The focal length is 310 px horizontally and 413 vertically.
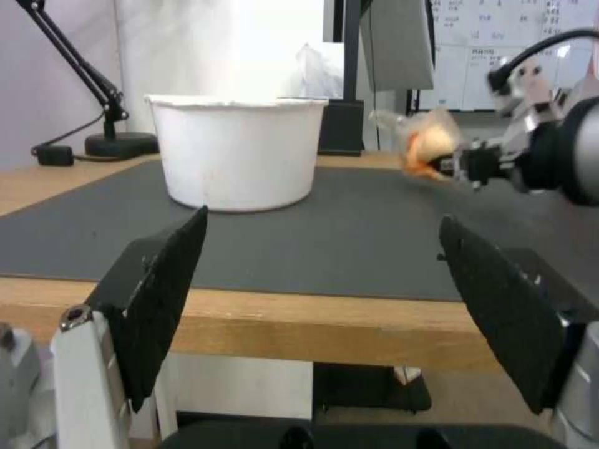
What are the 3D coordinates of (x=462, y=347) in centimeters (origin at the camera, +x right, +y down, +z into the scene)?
(10.4, 5.9, 19.0)

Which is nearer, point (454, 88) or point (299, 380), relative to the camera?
point (299, 380)

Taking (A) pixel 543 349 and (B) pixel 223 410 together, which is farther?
(B) pixel 223 410

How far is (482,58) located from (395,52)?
130.6 cm

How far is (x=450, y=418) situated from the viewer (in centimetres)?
113.2

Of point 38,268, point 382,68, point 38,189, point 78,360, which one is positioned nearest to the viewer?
point 78,360

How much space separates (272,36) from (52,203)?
579mm

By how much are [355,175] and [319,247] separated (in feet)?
0.862

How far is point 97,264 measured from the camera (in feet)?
0.786

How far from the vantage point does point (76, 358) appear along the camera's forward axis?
0.211 ft

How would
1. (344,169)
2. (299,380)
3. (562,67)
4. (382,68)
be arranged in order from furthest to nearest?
1. (562,67)
2. (382,68)
3. (299,380)
4. (344,169)

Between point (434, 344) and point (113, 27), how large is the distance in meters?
0.884

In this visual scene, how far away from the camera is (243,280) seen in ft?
0.747

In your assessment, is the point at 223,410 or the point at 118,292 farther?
the point at 223,410

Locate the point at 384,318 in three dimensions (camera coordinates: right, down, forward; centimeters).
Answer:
(5.5, 4.6, 19.6)

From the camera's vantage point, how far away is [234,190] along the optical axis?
1.068 ft

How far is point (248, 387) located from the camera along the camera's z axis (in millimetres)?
1061

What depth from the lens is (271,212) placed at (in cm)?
34.6

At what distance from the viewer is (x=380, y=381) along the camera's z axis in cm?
122.9

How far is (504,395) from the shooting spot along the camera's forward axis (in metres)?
1.222

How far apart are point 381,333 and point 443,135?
0.910 ft

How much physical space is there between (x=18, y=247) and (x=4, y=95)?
783 millimetres

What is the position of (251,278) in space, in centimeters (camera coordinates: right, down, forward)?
(-3.6, 3.1, 23.1)
